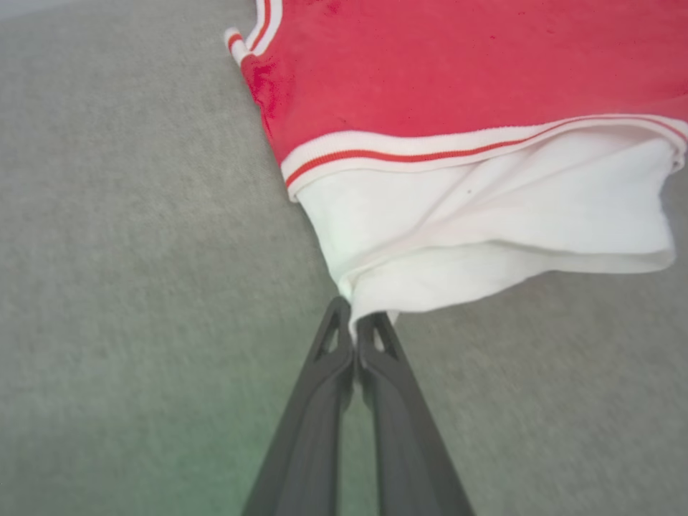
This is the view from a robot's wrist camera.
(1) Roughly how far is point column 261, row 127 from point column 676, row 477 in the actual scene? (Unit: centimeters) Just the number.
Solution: 22.4
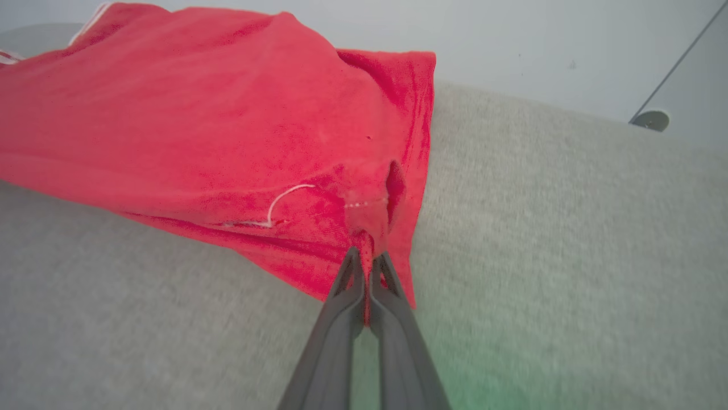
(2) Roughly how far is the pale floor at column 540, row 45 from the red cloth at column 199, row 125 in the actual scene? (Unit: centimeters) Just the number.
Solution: 41.0
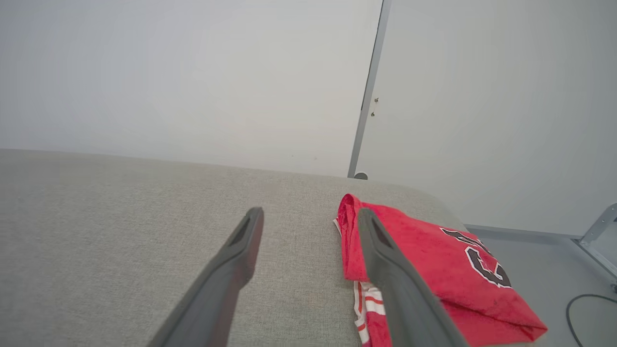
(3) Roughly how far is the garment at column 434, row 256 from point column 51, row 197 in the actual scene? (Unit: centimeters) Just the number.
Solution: 50.3
